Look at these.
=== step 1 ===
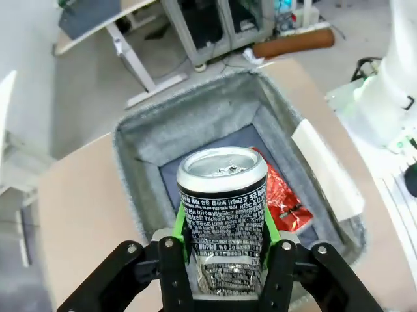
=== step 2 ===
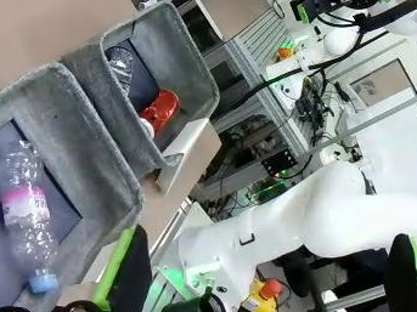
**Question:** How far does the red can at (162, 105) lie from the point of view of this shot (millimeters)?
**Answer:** Roughly 759mm.

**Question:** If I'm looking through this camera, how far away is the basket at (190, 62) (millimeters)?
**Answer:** Roughly 845mm.

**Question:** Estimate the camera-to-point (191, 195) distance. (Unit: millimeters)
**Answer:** Roughly 2202mm.

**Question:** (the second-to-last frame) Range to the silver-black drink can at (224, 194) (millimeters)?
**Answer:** Roughly 108mm.

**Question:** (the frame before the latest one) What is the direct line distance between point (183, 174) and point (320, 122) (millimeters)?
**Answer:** Roughly 310mm.

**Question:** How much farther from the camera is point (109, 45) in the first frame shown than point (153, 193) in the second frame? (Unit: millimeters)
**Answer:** 1266mm.

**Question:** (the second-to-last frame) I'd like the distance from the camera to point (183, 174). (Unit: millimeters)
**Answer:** Roughly 119mm.

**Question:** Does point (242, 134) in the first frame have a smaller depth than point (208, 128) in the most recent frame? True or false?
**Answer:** True.

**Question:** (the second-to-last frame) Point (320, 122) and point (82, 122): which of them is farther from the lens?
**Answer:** Point (82, 122).

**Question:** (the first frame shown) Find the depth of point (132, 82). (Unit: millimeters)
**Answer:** Roughly 1677mm.

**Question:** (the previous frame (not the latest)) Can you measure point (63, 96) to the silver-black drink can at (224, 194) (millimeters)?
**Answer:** Roughly 2338mm.

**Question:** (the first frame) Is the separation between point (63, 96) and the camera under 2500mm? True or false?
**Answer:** True.

